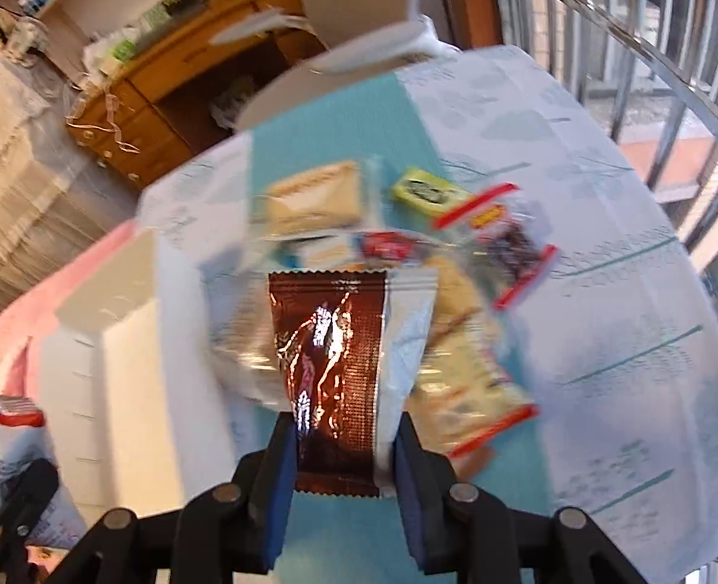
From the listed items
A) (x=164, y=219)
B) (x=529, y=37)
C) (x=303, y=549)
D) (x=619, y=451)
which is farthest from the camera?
(x=529, y=37)

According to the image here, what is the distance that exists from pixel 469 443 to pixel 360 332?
172mm

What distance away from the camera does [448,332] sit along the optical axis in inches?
9.46

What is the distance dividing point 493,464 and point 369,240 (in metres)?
0.201

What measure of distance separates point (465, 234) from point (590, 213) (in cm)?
13.8

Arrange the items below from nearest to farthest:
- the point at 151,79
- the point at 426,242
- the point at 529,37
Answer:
the point at 426,242, the point at 529,37, the point at 151,79

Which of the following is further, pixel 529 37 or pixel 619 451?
pixel 529 37

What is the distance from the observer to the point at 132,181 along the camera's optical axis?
1.306m

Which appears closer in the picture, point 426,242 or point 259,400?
point 259,400

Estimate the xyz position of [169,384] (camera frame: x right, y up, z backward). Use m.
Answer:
(-0.147, -0.069, -0.252)

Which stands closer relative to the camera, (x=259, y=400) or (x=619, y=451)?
(x=619, y=451)

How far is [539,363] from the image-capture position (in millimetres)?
258

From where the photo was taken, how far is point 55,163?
1.026 meters

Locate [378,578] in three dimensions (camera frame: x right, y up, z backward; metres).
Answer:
(0.018, -0.216, -0.219)

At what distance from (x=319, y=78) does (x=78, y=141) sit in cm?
98.0

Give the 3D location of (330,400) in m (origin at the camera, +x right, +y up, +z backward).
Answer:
(-0.007, -0.028, -0.091)

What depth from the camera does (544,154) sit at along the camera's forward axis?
33.8 cm

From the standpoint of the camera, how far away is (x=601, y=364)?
0.787ft

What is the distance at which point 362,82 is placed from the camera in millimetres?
480

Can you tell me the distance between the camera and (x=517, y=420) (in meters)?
0.206

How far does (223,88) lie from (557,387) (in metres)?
1.811

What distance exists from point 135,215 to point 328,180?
1480 mm

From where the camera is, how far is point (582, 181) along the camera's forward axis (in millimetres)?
311
